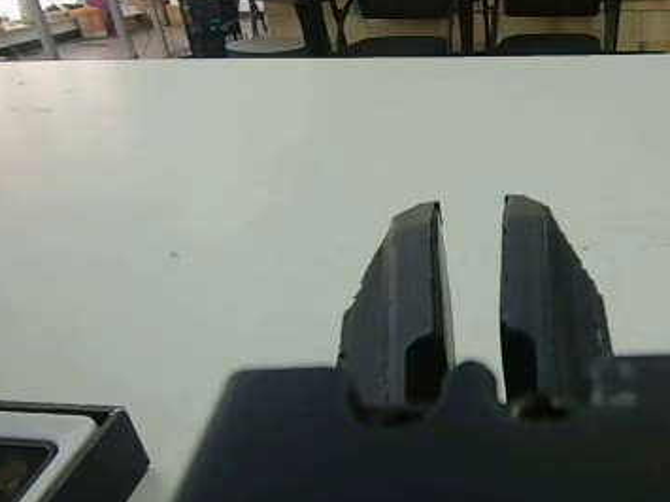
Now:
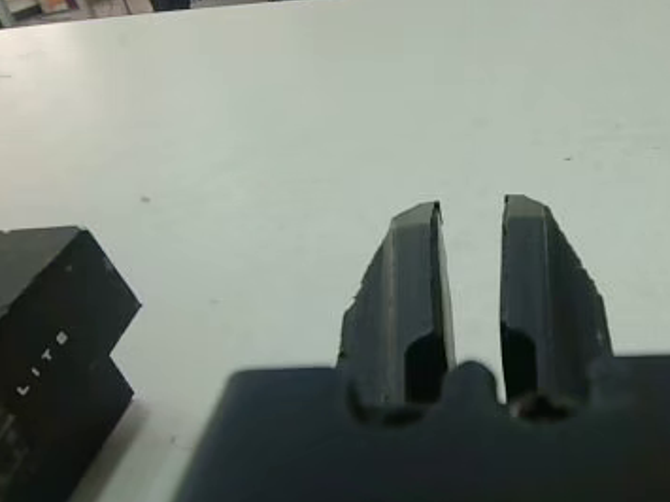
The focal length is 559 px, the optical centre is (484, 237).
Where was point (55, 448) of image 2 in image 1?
out of view
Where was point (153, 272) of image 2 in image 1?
[172, 330]
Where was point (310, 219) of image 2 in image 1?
[327, 287]
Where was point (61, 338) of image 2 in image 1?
moved
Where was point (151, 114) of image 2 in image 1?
[183, 162]
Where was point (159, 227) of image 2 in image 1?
[181, 282]
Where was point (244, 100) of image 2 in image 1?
[272, 157]
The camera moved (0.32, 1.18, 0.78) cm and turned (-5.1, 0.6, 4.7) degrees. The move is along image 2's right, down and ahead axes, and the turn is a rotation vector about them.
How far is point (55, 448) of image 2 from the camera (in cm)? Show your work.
Same point in image 1: out of view, so can't triangulate
Depth by eye ≈ 11.6 cm
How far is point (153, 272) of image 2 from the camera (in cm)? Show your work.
Same point in image 1: (172, 330)
Lens distortion: small
Corrected for the turn = (172, 330) rotated by (5.1, -0.6, -4.7) degrees = (175, 305)
Parallax in y = 305 − 272 = 33 px
Pixels from centre = 305 − 237 = 68 px
Depth = (focal length × move down − pixels from centre × move ahead) ÷ parallax = (559 × 1.18 − 68 × 0.78) ÷ 33 = (659.62 − 53.04) ÷ 33 = 606.58 ÷ 33 = 18.4 cm
